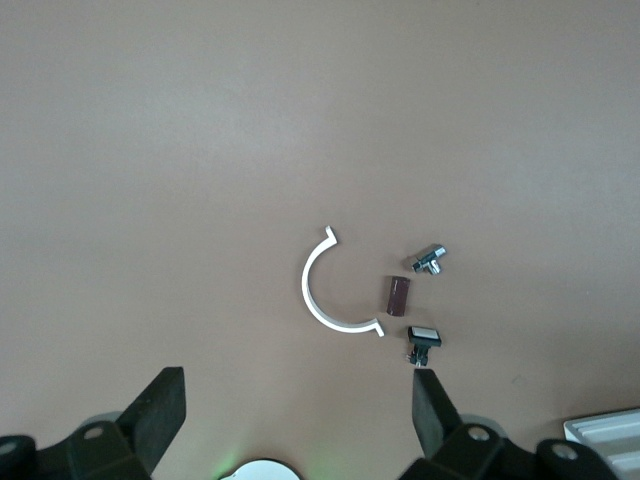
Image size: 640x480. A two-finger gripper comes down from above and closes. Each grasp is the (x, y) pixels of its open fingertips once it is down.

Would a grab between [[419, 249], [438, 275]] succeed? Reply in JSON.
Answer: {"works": true}

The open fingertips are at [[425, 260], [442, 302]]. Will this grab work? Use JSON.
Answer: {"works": false, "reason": "finger_hits_object"}

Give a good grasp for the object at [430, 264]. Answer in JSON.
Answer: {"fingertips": [[421, 247], [438, 276]]}

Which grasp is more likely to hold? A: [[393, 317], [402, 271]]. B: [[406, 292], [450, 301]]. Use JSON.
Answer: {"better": "A", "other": "finger_hits_object"}

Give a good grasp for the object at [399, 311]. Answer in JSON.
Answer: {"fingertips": [[382, 292], [411, 297]]}

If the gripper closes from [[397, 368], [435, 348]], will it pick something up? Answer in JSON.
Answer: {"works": false, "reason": "slips"}

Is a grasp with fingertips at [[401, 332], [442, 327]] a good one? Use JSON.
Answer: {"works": true}

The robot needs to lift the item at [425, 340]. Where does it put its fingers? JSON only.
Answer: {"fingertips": [[414, 370], [425, 322]]}

